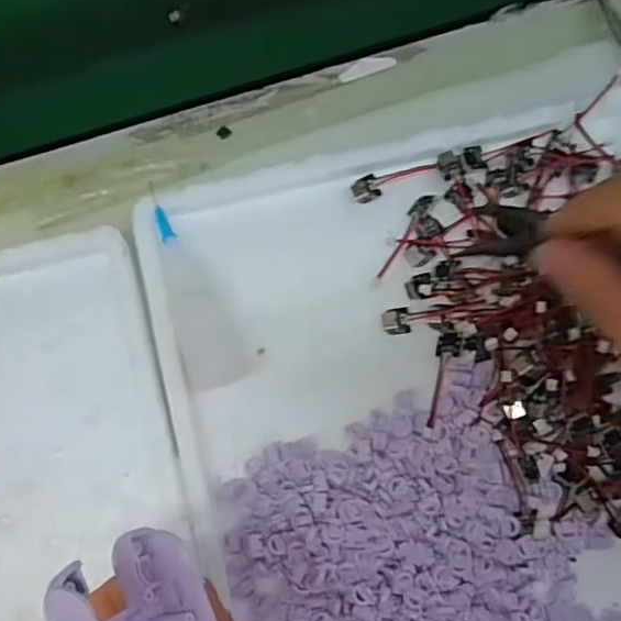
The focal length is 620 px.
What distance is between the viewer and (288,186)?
320 mm

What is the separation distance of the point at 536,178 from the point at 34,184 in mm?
255

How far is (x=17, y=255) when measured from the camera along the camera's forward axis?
313 mm

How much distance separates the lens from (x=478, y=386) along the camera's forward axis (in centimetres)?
29.5

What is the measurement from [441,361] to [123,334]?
15.2cm

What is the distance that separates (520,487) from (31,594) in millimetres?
232

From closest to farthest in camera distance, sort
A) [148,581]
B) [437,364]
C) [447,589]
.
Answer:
[148,581] < [447,589] < [437,364]

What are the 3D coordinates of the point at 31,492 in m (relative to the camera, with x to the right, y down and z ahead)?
(-0.136, 0.090, 0.280)

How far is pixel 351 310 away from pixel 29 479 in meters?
0.177

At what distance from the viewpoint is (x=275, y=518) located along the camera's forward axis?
27.0 cm

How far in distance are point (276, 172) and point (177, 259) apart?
0.065 m

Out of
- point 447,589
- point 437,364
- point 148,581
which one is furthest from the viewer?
point 437,364

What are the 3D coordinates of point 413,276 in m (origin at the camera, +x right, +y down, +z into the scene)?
(0.048, -0.012, 0.312)

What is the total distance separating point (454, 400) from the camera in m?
0.292

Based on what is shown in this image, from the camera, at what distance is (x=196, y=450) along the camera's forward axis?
0.927ft

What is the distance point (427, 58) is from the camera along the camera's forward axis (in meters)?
0.367

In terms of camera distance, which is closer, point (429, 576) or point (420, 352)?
point (429, 576)

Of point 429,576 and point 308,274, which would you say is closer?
point 429,576

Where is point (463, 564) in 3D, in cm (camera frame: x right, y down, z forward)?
(6.7, 11.4, 26.3)

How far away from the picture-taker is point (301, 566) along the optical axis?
26.4 cm

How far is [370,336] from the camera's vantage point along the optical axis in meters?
0.305

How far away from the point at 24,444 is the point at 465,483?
0.211m
